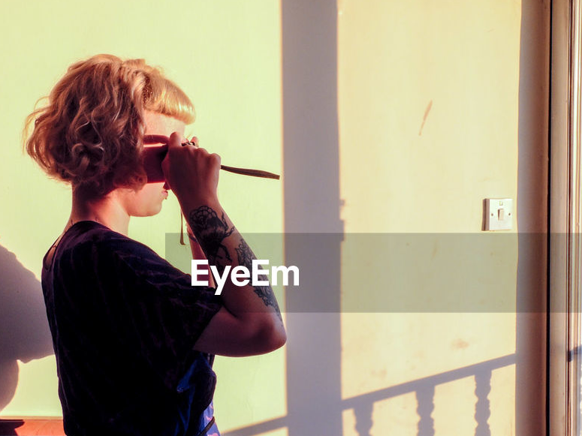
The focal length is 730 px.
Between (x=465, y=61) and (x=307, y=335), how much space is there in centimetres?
94

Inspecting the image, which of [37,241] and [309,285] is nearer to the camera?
[37,241]

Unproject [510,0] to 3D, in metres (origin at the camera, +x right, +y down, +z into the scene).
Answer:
(0.66, -0.66, 2.26)

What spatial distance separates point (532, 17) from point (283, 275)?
1.17 m

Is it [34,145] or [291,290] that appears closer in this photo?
[34,145]

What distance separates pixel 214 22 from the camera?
1.79 meters

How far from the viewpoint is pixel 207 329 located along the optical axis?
104cm

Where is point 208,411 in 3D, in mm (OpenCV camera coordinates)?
(-144, 337, 1260)

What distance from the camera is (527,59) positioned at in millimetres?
2298

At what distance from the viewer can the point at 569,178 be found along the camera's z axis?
229 centimetres

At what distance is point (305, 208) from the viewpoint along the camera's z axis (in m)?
1.91

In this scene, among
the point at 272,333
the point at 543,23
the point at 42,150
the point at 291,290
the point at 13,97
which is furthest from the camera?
the point at 543,23

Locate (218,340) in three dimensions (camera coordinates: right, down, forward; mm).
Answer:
(-104, 175, 1043)

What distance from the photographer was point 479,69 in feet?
7.22

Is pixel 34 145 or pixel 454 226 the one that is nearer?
pixel 34 145

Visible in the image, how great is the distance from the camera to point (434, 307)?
2.13 metres

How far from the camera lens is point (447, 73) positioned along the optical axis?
214 cm

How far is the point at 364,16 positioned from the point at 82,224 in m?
1.14

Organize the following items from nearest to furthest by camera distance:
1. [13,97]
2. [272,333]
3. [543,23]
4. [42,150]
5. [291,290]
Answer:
[272,333], [42,150], [13,97], [291,290], [543,23]

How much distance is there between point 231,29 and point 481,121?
2.73ft

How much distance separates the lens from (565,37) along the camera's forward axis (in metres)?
2.28

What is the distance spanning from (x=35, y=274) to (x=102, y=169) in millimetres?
515

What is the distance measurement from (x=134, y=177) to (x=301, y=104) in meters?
0.76
